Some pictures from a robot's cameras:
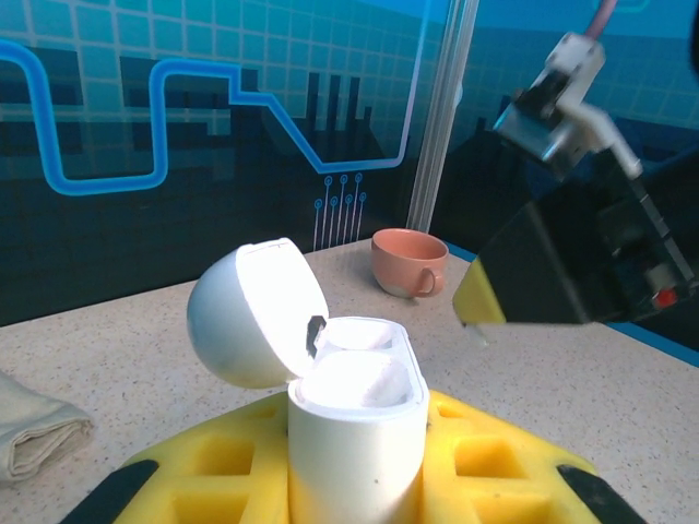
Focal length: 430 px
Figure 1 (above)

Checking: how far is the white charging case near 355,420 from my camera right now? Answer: 0.054 metres
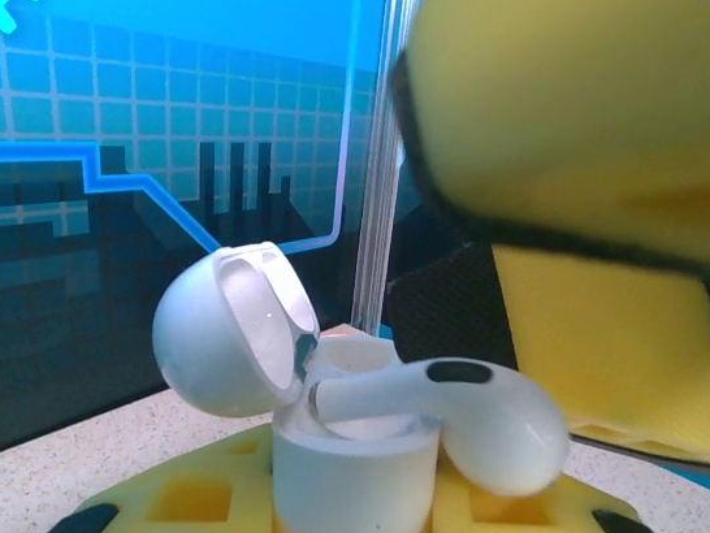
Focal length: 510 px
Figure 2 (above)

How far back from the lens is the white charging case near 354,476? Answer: 0.055 metres
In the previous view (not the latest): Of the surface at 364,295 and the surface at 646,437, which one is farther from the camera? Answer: the surface at 364,295
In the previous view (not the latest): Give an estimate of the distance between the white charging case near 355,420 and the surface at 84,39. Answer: 0.529 metres
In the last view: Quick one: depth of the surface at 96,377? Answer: 0.549 metres
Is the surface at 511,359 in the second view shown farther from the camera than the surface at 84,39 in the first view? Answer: no
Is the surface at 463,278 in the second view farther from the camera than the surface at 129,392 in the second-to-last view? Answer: no
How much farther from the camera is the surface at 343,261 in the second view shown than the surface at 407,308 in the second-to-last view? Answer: 0.204 metres
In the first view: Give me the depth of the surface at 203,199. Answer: 0.590 metres
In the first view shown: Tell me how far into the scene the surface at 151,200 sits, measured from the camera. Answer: 0.541 metres
